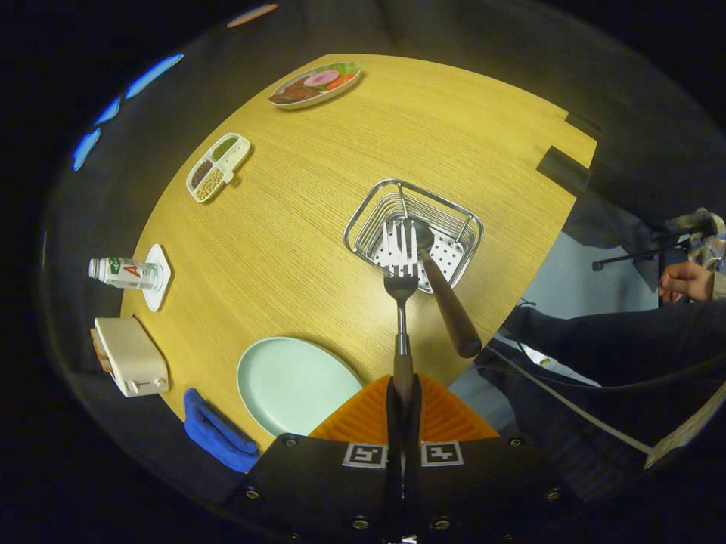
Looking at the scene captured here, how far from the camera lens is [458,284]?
25.2cm

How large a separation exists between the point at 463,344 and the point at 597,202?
58.49 inches

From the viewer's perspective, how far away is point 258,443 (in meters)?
0.29

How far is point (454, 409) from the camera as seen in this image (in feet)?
0.29

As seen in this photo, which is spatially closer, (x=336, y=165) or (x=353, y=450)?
(x=353, y=450)

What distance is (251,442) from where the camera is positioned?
0.954 ft

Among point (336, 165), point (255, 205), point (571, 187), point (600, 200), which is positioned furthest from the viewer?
point (600, 200)

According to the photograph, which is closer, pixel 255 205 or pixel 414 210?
pixel 414 210

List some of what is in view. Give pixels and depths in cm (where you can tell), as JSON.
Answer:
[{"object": "bottle", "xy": [123, 273]}, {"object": "metal fork", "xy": [401, 281], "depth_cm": 15.8}, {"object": "folded blue cloth", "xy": [216, 438]}, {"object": "wire cutlery holder", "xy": [371, 213]}, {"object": "wooden table", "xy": [341, 151], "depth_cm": 32.9}, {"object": "beige toaster", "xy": [131, 357]}]

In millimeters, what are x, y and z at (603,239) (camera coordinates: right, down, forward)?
(1221, -223, 817)

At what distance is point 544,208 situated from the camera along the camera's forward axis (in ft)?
0.77

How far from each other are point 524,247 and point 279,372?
347 mm

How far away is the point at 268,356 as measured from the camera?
11.29 inches

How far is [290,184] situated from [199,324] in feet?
0.98

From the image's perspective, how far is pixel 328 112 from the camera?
0.36 m

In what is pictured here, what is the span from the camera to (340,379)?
0.862 ft

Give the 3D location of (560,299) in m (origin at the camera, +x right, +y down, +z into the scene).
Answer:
(0.900, 0.141, 0.875)

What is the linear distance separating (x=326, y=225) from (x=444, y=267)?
15.8 centimetres
